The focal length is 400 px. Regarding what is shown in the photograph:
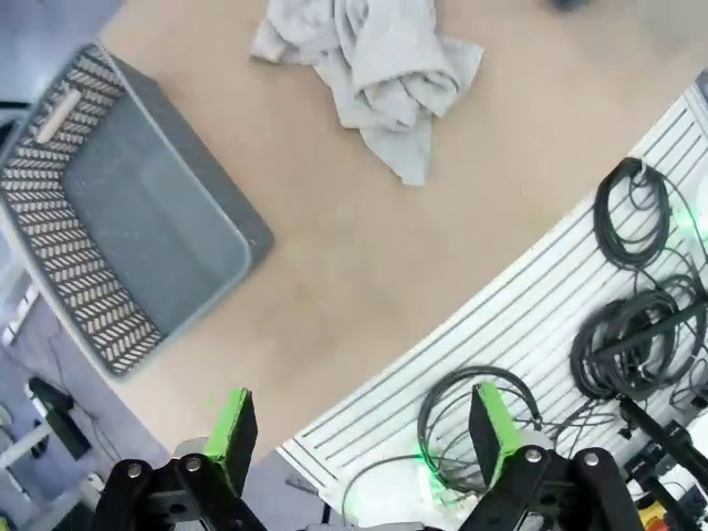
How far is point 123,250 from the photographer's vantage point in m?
0.459

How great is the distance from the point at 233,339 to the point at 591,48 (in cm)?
58.6

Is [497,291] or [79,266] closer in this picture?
[79,266]

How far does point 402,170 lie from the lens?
41.7cm

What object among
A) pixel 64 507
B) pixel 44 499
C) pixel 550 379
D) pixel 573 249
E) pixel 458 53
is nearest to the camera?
pixel 458 53

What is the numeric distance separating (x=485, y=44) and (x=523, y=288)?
1.207 ft

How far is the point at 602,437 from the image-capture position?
62.7cm

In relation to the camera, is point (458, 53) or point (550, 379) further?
point (550, 379)

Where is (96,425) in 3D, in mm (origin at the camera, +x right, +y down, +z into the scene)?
(-1229, 763, 1537)

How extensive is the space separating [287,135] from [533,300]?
0.445 metres

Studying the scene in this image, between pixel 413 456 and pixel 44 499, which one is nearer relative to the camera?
pixel 413 456

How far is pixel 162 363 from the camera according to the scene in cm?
48.8

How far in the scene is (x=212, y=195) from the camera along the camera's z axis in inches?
12.79

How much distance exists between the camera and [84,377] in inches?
59.04

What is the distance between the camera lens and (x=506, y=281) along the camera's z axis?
589 millimetres

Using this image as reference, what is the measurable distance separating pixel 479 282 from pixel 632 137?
28.3cm

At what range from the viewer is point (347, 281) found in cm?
45.5

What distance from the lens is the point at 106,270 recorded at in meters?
0.453

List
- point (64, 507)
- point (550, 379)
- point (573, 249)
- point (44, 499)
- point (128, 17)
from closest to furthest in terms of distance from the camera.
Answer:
point (128, 17)
point (573, 249)
point (550, 379)
point (64, 507)
point (44, 499)

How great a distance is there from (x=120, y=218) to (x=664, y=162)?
86.1 centimetres

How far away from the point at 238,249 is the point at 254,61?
22.3cm

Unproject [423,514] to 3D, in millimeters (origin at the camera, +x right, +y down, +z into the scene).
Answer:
(124, 434, 598)

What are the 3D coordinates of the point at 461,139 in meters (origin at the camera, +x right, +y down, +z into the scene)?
(0.122, -0.142, 0.420)
